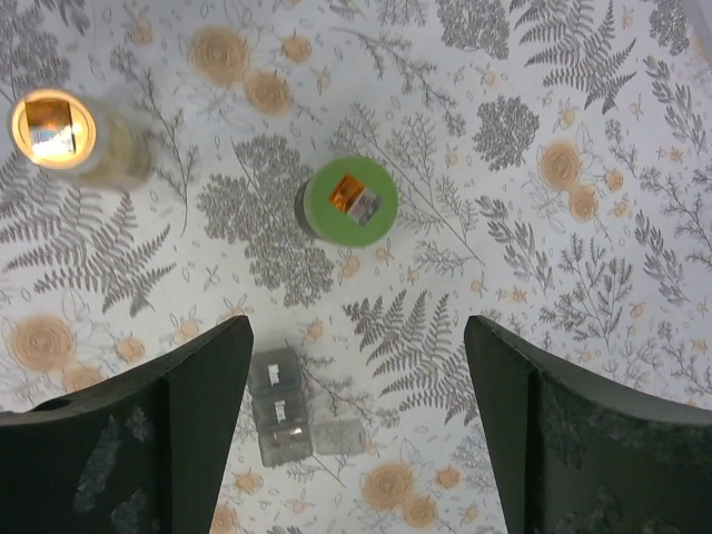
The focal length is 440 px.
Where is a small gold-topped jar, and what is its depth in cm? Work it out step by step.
Location: (78, 138)
Edges: (68, 180), (95, 99)
Size in the image = √((95 - 68)² + (180 - 99)²) = 85 px
Physical size ≈ 4.4 cm
Depth = focal length · physical size / size in the image = 440 · 4.4 / 85 = 22.8 cm
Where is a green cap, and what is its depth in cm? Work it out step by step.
Location: (354, 180)
Edges: (350, 157), (350, 246)
Size in the image = 246 - 157 = 89 px
Physical size ≈ 4.7 cm
Depth = focal length · physical size / size in the image = 440 · 4.7 / 89 = 23.2 cm
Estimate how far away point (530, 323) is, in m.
0.387
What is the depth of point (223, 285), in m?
0.326
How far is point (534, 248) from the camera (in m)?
0.380
